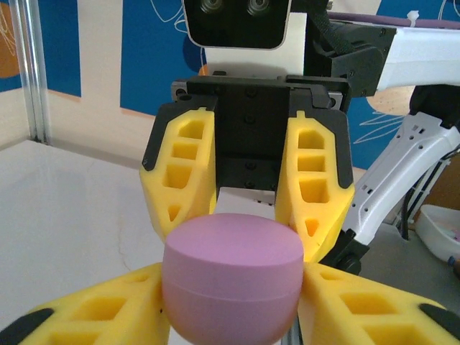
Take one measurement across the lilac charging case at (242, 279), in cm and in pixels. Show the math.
Physical size ≈ 3.7 cm
Edges: (162, 279), (302, 279)
Size in the image = 302 − 162 = 140 px
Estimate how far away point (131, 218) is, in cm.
56.9
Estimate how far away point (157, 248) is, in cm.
51.4
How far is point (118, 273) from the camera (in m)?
0.450
